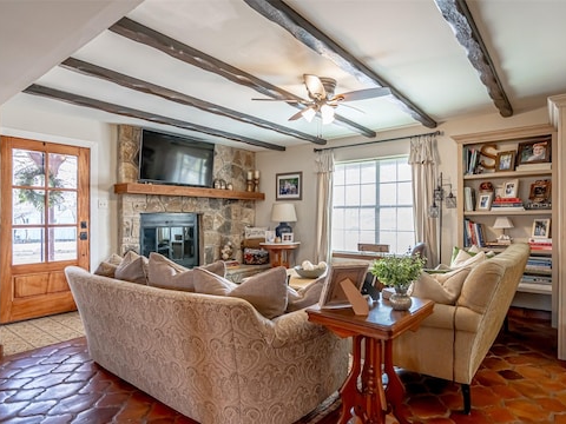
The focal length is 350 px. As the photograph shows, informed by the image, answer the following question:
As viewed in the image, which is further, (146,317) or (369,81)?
(369,81)

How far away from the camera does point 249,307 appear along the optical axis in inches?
65.6

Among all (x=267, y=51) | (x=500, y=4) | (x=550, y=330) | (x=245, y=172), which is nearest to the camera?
(x=500, y=4)

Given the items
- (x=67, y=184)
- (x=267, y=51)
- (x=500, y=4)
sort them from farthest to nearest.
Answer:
(x=67, y=184) > (x=267, y=51) > (x=500, y=4)

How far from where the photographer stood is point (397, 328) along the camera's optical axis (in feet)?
5.12

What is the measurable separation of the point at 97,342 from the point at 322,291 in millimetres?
1900

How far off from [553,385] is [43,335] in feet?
14.8

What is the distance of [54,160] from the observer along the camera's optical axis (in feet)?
14.6

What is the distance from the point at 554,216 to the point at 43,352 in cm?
497

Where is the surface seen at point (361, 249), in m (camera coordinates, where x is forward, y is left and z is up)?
(5.18, -1.17, -0.55)

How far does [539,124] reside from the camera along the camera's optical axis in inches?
144

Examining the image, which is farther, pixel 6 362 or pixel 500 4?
pixel 6 362

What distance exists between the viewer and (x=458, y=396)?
7.45ft

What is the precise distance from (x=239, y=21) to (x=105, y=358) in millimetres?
2574

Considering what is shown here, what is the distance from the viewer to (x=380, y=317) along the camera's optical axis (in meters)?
1.66

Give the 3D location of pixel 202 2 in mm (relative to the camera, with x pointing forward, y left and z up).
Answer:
(2097, 473, 1236)

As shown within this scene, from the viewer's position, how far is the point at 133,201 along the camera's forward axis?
498cm

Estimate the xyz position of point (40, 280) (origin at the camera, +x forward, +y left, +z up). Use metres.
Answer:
(4.30, 2.87, -0.82)

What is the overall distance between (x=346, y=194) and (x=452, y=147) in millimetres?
1721

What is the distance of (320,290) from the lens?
2098 millimetres

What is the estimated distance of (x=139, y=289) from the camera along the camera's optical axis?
2083 millimetres

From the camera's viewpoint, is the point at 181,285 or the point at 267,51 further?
the point at 267,51

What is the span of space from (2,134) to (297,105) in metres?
3.27
